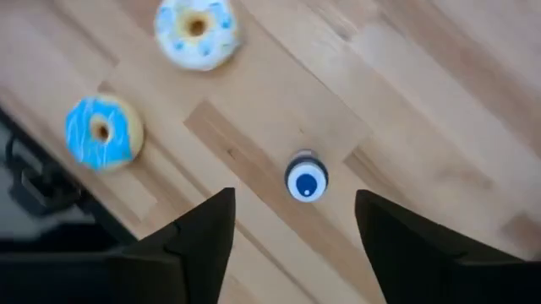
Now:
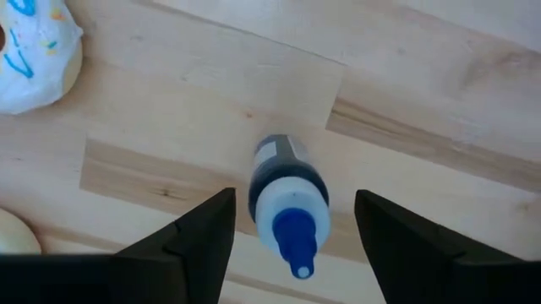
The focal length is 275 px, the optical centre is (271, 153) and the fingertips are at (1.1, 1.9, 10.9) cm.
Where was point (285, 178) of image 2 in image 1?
[308, 165]
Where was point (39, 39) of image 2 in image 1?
[221, 40]
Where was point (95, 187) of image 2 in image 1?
[191, 126]
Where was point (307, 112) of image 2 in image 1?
[335, 146]
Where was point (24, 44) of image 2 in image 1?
[214, 39]
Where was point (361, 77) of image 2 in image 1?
[377, 141]
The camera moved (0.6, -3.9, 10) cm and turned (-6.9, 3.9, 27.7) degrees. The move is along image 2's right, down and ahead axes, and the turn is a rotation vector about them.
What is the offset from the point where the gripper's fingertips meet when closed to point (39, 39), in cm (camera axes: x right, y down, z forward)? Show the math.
In image 1: (221, 40)
Lens distortion: small
With the camera's turn undone = (221, 40) rotated by (6.9, -3.9, -27.7) degrees = (140, 42)
Parallax in x = 140 - 39 = 101 px
Pixels from centre = 140 - 271 = -131 px
Depth = (focal length * move right - pixels from centre * move ahead) / parallax = (275 * 0.6 - (-131) * 10) / 101 = (165 - (-1310)) / 101 = 1475 / 101 = 14.6 cm
Right of the camera = (x - centre x) * depth / focal length = (39 - 271) * 14.6 / 275 = -12.3 cm
Down from the camera = (y - centre y) * depth / focal length = (39 - 153) * 14.6 / 275 = -6.1 cm
Offset = (right, down, depth) - fingertips = (-12.3, -6.1, 14.6) - (1.1, 1.9, 10.9) = (-13.4, -8.0, 3.7) cm
Between the fingers? no
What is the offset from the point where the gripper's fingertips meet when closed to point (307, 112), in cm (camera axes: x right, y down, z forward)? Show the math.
In image 1: (335, 146)
Lens distortion: small
With the camera's turn undone = (335, 146) rotated by (6.9, -3.9, -27.7) degrees = (299, 89)
Parallax in y = 89 - 112 = -23 px
Pixels from centre = 89 - 153 = -64 px
Depth = (focal length * move down - pixels from centre * move ahead) / parallax = (275 * (-3.9) - (-64) * 10) / (-23) = (-1072.5 - (-640)) / (-23) = -432.5 / (-23) = 18.8 cm
Right of the camera = (x - centre x) * depth / focal length = (307 - 271) * 18.8 / 275 = 2.5 cm
Down from the camera = (y - centre y) * depth / focal length = (112 - 153) * 18.8 / 275 = -2.8 cm
Offset = (right, down, depth) - fingertips = (2.5, -2.8, 18.8) - (1.1, 1.9, 10.9) = (1.4, -4.7, 7.9) cm
Between the fingers? no
